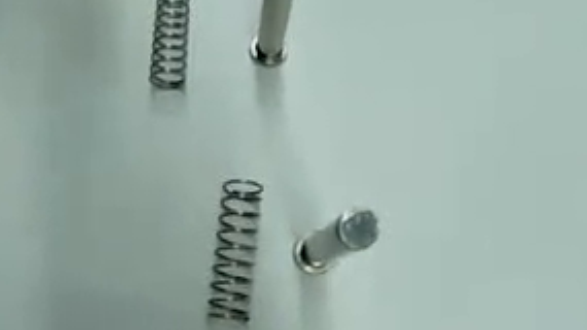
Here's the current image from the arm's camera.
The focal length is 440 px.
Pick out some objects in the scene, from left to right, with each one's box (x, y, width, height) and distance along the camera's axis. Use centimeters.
1. metal spring: [208, 179, 56, 145], 16.3 cm
2. silver metal pin: [292, 208, 87, 66], 11.0 cm

